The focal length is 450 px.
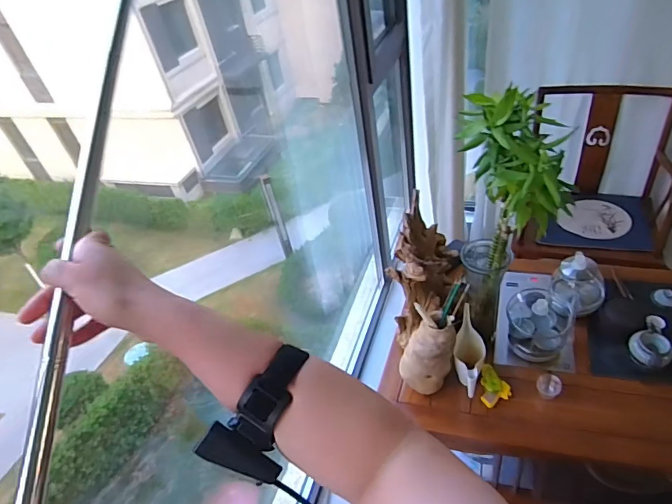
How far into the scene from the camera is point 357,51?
1.548m

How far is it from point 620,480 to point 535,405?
48.3 cm

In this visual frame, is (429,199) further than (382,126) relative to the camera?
No

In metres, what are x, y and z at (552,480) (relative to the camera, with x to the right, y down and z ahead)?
(0.693, 0.731, 1.291)

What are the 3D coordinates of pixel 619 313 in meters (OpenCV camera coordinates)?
(0.745, 0.162, 1.079)

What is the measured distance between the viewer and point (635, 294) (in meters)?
1.120

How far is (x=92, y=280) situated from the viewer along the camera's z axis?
393 mm

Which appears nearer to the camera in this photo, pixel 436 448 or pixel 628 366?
pixel 436 448

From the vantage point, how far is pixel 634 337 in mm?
979

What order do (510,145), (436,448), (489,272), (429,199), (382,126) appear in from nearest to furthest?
1. (436,448)
2. (510,145)
3. (489,272)
4. (429,199)
5. (382,126)

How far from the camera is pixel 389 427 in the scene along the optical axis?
34.7 cm

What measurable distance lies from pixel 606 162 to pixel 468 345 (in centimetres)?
131.7

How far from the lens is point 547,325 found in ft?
3.486

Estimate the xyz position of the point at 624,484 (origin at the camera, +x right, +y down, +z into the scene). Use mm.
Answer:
(825, 662, 1125)

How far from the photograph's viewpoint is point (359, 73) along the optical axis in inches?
62.15

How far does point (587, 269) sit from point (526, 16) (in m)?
1.036

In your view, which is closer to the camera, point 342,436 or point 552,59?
point 342,436

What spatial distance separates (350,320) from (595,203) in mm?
1161

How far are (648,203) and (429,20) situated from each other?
1.210m

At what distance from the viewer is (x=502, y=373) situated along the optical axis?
3.397 feet

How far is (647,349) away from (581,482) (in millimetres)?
558

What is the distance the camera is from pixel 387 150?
8.004 ft

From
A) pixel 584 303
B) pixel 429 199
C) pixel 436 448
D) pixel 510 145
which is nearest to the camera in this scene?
pixel 436 448
